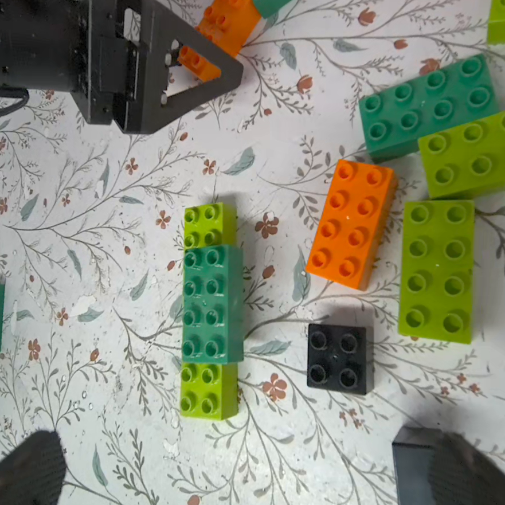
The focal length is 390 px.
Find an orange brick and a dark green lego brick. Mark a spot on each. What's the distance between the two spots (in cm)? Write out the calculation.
Orange brick: at (364, 184), depth ~ 21.2 cm
Dark green lego brick: at (433, 103), depth ~ 20.2 cm
Offset across the image ~ 5.1 cm
Depth offset = 21.2 - 20.2 = 1.0 cm
Total distance = sqrt(offset across the image**2 + depth offset**2) = sqrt(5.1**2 + 1.0**2) = 5.2 cm
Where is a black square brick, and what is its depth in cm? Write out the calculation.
Position in the image: (337, 370)
Opposite edges: (307, 358), (369, 360)
Size in the image = sqrt((369 - 307)**2 + (360 - 358)**2) = 62 px
Physical size ~ 3.2 cm
Depth = focal length * physical size / size in the image = 390 * 3.2 / 62 = 20.1 cm
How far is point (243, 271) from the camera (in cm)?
24.0
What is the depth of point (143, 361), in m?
0.293
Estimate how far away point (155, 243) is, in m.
0.308
